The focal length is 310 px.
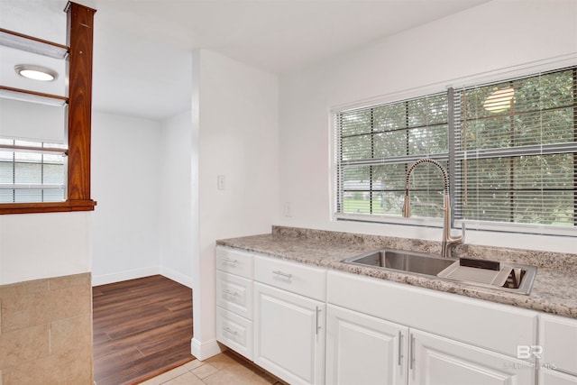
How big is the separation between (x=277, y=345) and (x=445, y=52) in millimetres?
2100

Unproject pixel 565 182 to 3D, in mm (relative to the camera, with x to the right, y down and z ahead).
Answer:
(1412, -51, 1594)

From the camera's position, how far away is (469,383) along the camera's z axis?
126cm

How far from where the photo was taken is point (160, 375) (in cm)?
213

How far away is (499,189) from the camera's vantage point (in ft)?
5.90

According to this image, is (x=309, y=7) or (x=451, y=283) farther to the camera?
(x=309, y=7)

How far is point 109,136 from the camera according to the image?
4.19 metres

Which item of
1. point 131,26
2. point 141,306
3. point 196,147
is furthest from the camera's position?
point 141,306

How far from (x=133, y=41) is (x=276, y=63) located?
1.08m

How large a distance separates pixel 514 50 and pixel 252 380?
2528 mm

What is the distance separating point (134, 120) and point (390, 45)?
3.65 m

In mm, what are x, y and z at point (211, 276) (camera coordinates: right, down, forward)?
(-596, 648, 2420)

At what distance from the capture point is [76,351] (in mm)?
1737

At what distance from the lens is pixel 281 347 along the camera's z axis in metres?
1.94

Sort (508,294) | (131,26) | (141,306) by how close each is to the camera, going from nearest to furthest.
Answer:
(508,294) → (131,26) → (141,306)

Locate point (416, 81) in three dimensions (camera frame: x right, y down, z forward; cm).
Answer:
(84, -73, 205)

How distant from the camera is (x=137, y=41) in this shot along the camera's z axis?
222 cm

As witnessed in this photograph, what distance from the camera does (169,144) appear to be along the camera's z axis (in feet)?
14.6

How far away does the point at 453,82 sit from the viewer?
6.26 feet

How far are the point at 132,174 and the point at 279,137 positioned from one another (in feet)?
8.59

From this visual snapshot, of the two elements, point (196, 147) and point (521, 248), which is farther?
point (196, 147)

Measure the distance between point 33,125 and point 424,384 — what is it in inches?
142

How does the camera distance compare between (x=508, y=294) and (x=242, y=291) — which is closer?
(x=508, y=294)
